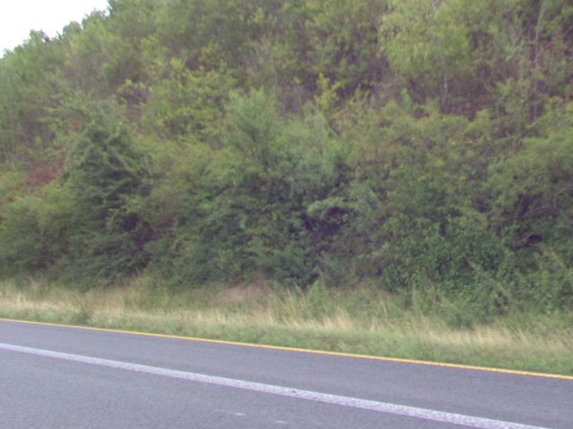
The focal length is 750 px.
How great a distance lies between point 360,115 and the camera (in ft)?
66.0

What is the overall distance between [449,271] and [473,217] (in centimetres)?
149

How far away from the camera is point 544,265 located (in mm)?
13349

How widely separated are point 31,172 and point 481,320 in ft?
91.6

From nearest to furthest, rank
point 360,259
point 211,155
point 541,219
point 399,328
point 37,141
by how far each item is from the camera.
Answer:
1. point 399,328
2. point 541,219
3. point 360,259
4. point 211,155
5. point 37,141

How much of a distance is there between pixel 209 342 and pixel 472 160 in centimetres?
622

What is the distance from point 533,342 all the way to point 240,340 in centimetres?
559

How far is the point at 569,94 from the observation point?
1676 cm

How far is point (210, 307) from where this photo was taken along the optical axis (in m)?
19.2

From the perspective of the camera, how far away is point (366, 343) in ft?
38.9

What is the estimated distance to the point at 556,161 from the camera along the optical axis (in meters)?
12.9

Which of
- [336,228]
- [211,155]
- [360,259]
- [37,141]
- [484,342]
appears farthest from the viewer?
[37,141]

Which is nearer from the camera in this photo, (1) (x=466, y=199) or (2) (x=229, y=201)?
(1) (x=466, y=199)

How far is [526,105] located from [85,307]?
1410 centimetres

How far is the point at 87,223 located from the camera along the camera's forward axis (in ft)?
81.5

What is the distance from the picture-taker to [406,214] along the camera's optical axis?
1567cm

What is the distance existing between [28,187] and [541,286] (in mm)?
24974

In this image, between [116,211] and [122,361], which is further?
[116,211]

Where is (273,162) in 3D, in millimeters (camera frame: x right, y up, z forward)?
(-277, 1276, 19117)

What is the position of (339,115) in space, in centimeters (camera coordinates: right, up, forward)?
(157, 275, 2147)

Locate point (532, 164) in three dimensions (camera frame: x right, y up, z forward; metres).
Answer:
(4.39, 0.88, 13.02)

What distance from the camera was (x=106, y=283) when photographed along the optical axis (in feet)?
78.3

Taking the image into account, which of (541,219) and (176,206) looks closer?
(541,219)
